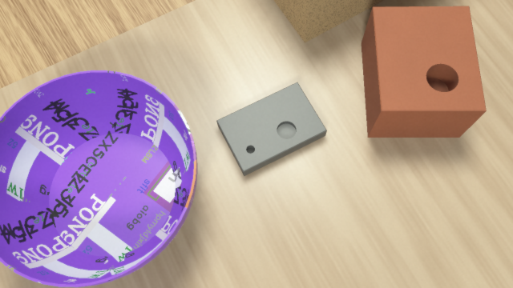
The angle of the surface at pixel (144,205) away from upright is 90 deg.
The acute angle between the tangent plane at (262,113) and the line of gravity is 90 deg.
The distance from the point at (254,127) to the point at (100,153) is 10 centimetres.
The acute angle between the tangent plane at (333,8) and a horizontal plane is 90 deg.
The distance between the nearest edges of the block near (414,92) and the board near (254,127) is 3 centimetres.
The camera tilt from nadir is 20 deg.
